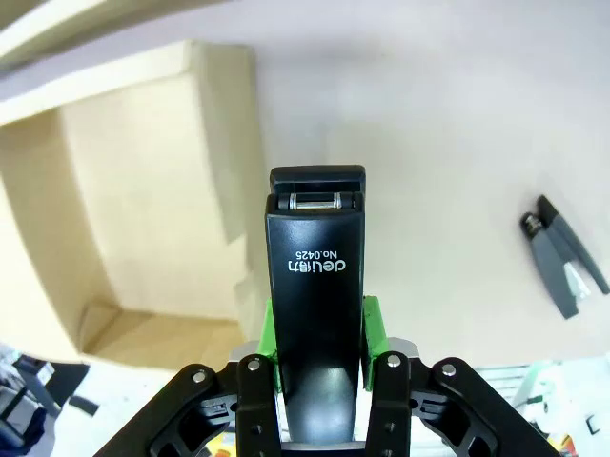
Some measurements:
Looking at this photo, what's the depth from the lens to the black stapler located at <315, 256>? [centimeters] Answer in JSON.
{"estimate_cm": 10.1}
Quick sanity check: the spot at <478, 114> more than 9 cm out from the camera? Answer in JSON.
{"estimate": true}
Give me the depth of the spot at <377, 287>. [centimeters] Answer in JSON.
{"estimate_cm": 28.3}
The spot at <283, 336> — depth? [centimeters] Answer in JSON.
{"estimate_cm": 11.0}
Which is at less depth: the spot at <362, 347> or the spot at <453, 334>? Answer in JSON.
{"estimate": "spot at <362, 347>"}
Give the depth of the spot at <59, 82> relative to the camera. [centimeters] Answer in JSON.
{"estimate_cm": 14.5}
